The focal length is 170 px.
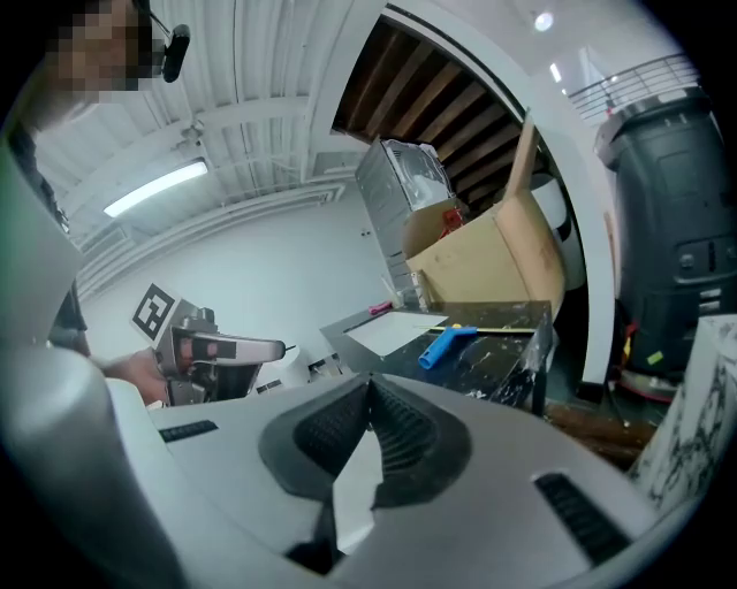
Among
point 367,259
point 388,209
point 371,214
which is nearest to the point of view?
point 388,209

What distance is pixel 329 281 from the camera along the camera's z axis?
8.786 ft

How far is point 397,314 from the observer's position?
84.8cm

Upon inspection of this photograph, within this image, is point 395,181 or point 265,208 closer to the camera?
point 395,181

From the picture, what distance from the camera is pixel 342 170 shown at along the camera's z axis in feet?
7.098

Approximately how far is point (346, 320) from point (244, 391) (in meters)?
0.905

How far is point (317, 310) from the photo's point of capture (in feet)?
8.376

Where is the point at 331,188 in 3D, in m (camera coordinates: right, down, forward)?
(-0.559, -1.557, 2.408)

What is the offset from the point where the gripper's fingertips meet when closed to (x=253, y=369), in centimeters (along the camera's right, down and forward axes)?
(-13.3, 4.6, 7.3)

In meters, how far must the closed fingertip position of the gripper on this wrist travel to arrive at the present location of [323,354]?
2.687

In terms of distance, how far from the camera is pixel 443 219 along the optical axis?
935 mm

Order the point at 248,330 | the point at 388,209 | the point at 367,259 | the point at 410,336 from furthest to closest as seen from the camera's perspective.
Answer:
1. the point at 367,259
2. the point at 248,330
3. the point at 388,209
4. the point at 410,336

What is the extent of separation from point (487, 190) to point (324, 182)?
7.763ft

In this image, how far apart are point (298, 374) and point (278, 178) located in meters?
2.717

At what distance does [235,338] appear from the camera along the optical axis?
15.4 centimetres

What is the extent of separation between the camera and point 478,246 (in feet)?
1.533

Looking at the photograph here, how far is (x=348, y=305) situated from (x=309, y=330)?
2.385 feet

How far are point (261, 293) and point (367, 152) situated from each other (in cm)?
219.0

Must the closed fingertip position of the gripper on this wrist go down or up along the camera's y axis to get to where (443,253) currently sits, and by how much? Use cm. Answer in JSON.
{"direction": "up", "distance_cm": 18.5}

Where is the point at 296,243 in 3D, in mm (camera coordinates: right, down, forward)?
(-1096, -712, 2518)

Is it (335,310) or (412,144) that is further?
(335,310)

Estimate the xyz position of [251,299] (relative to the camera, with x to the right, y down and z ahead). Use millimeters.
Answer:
(-1641, 147, 2185)

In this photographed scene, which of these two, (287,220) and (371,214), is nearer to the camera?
(371,214)

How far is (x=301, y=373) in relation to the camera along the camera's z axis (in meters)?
1.955

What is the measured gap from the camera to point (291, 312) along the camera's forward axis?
239.9 centimetres

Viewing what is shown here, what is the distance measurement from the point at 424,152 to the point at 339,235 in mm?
1933

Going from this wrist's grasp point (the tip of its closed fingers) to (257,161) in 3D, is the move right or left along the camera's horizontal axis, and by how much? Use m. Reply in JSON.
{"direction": "left", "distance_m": 1.317}
